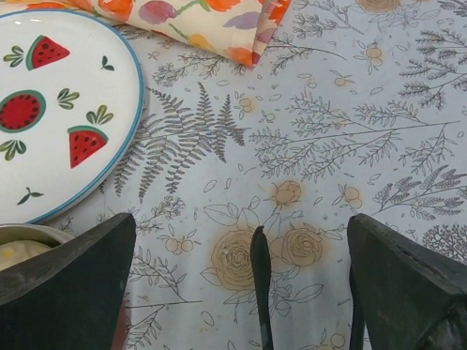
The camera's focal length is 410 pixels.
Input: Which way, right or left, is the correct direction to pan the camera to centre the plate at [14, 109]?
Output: left
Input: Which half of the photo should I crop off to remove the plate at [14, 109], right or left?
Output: left
